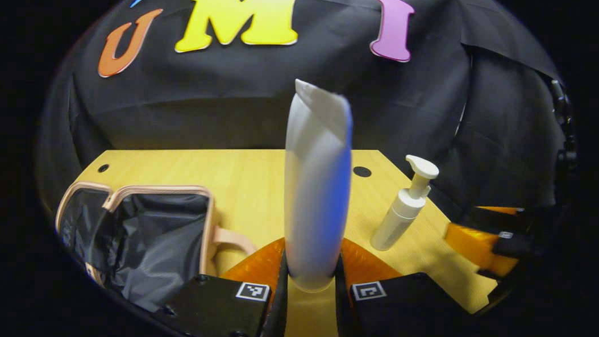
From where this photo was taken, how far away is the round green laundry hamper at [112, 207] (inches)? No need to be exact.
Not visible
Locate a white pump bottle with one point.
[404, 215]
